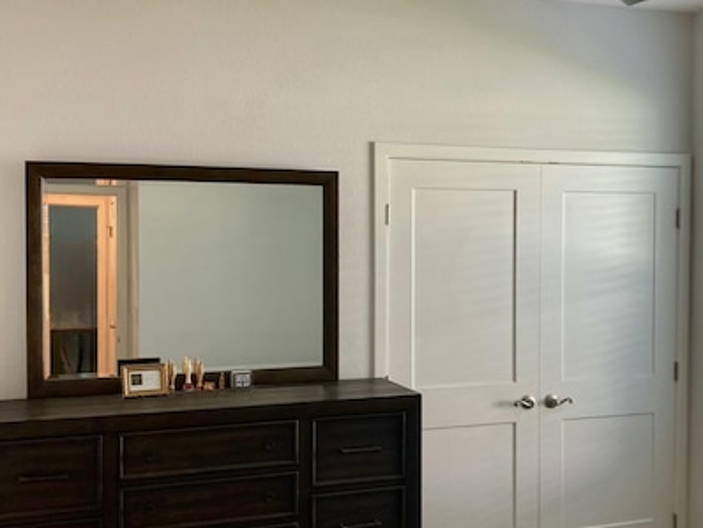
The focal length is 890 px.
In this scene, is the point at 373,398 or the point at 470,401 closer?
the point at 373,398

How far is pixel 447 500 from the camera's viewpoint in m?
3.87

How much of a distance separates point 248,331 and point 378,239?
0.67 metres

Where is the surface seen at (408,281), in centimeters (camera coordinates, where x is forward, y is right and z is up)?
(383, 25, -8)

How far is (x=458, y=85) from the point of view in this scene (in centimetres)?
389

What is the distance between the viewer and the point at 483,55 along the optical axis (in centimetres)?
392

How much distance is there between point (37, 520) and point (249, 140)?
5.28 ft

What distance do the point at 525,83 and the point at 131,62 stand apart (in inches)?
67.3

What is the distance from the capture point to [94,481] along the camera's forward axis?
3.02m

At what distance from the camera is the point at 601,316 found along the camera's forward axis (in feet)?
13.5

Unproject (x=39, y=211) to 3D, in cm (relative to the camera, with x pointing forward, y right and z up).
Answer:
(335, -115, 19)

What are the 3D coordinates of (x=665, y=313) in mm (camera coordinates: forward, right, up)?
(4215, 1525, -241)

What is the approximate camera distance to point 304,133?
145 inches

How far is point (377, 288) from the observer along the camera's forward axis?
377 cm

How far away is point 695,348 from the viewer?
422 cm

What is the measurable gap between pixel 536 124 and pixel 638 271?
87 centimetres

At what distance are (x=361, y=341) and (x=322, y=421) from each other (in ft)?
1.92

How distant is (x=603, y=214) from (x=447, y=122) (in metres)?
0.89

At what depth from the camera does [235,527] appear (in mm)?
3168
